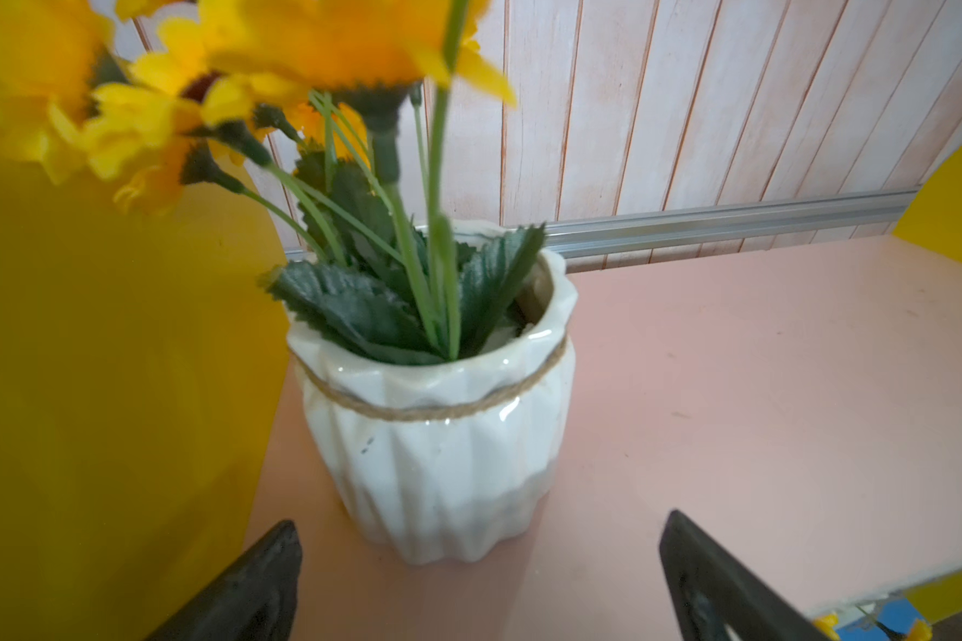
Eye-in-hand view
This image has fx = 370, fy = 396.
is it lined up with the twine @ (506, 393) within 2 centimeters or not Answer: no
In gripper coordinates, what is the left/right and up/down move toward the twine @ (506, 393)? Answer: 0.006 meters to the right and 0.036 meters up
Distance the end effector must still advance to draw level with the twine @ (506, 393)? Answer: 0.007 meters
